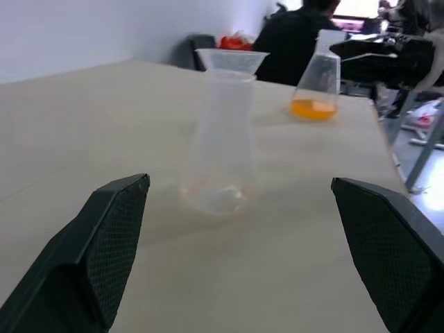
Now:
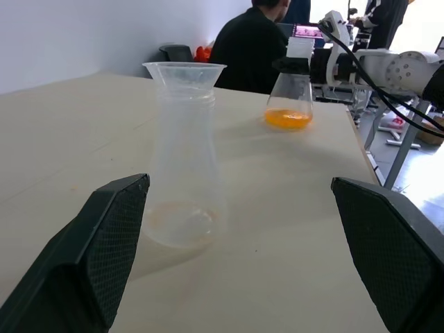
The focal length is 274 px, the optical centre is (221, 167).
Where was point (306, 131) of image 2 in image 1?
[330, 123]
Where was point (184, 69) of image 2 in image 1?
[231, 55]
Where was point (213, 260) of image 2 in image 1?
[242, 234]
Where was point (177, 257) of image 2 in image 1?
[210, 230]
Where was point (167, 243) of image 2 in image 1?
[200, 218]
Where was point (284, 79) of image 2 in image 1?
[311, 71]
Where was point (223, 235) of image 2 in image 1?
[251, 214]
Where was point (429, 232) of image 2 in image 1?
on the gripper
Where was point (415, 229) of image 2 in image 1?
on the gripper
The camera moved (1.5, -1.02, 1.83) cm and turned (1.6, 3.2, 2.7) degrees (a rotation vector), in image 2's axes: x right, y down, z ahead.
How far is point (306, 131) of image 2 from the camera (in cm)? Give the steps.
Match in image 1: (330, 123)
Lens distortion: small
Without the rotation = (330, 123) rotated by (-1.6, -3.2, -2.7) degrees = (310, 127)
Disparity in x = 310 - 306 = 4 px, too small to triangulate
Depth by eye ≈ 51.8 cm
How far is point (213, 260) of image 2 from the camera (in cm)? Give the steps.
Match in image 1: (242, 234)
Lens distortion: small
Without the rotation = (242, 234) rotated by (-1.6, -3.2, -2.7) degrees = (230, 241)
Disparity in y = 241 - 260 = -19 px
Pixels from centre = 241 - 167 = 74 px
Depth = (focal length * move down - pixels from centre * move ahead) / disparity = (274 * (-1.02) - 74 * 1.83) / (-19) = (-279.48 - 135.42) / (-19) = -414.9 / (-19) = 21.8 cm
